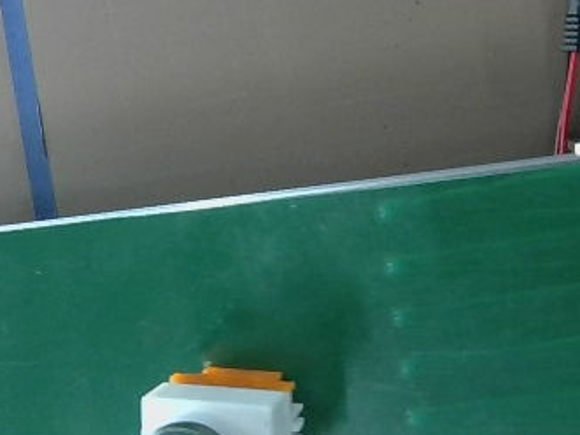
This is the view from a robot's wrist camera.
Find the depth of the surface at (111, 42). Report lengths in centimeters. The camera is 32.1 cm from the surface at (111, 42).
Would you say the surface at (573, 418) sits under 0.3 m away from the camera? Yes.
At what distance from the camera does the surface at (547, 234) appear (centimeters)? Maybe 21.8 cm.
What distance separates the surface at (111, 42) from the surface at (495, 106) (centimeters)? Just about 14.9 cm.
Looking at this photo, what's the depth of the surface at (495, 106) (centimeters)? Close to 28.4 cm.
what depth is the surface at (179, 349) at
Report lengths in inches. Roughly 9.9 in.
